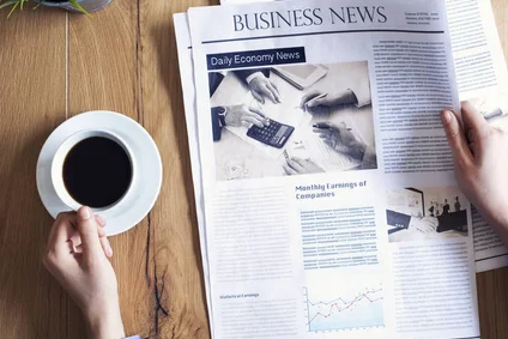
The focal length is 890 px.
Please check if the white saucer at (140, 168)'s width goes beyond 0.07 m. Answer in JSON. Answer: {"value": true}
